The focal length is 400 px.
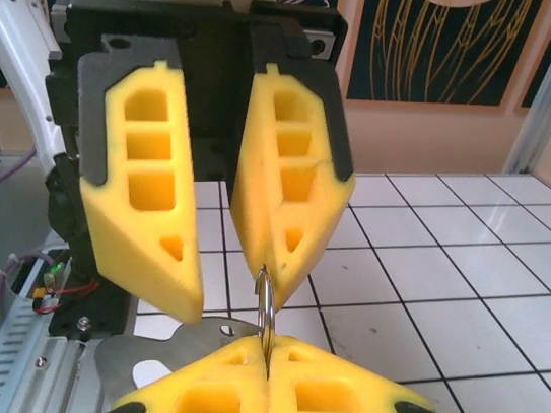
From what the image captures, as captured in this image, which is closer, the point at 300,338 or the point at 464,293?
the point at 300,338

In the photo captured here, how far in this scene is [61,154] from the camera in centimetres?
35.8

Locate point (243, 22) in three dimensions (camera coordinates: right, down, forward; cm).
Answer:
(-1.0, -5.7, 12.5)

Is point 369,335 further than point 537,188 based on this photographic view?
No

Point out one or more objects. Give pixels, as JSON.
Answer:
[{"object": "keyring", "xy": [263, 295]}]

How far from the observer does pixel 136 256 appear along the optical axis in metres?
0.089

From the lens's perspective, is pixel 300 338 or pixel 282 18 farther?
pixel 300 338

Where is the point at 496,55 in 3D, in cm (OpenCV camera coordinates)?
(39.3, -26.9, 72.8)

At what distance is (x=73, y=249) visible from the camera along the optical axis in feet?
1.292

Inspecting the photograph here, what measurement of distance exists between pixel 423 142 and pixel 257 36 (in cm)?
73.8

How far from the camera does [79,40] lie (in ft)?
0.380

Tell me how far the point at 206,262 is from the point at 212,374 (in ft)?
1.408

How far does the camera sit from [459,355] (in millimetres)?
412

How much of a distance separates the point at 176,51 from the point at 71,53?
0.035 m

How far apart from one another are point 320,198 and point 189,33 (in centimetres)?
6.6

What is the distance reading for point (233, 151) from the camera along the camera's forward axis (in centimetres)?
14.8

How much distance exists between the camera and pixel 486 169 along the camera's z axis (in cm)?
85.6

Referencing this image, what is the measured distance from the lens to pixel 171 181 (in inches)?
3.79
